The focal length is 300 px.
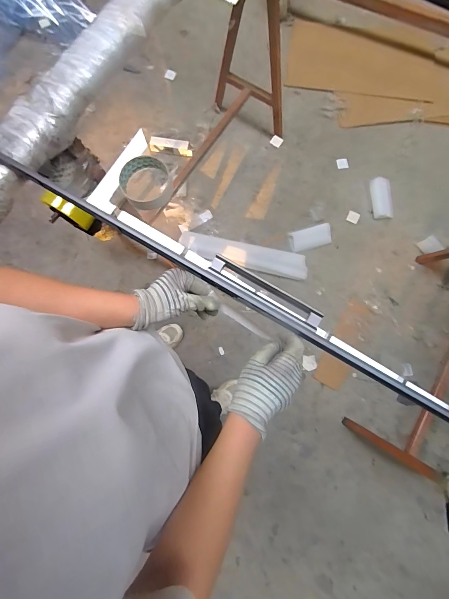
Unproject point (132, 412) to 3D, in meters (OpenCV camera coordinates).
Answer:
(-0.079, 0.096, 0.259)

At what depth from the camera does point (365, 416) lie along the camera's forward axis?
130.3 centimetres

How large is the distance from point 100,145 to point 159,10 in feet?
3.610

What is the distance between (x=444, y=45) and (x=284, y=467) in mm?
2124

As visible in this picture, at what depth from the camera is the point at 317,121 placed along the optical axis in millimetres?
1544

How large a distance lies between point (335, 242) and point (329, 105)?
0.711m

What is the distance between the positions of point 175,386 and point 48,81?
0.607m

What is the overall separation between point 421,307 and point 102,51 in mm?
1405

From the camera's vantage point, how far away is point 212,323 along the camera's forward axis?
51.82 inches

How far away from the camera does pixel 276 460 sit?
1.257 m

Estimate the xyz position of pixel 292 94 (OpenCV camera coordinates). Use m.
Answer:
(0.350, -1.060, 1.571)

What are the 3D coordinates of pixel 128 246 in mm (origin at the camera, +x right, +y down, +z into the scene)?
(-455, -252, 1437)

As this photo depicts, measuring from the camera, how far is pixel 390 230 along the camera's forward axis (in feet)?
4.894

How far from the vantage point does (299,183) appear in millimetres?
1488

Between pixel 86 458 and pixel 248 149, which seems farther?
pixel 248 149

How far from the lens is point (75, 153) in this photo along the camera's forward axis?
25.64 inches

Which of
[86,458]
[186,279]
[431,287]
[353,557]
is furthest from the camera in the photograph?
[431,287]

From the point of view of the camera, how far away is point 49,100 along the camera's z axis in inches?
22.41

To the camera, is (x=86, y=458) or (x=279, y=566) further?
(x=279, y=566)

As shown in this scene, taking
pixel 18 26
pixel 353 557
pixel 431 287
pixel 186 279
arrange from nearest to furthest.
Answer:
pixel 186 279 < pixel 353 557 < pixel 431 287 < pixel 18 26

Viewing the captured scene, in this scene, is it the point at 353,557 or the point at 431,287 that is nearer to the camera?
the point at 353,557

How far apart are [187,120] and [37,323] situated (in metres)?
1.605

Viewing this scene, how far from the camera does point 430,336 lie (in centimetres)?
127.4
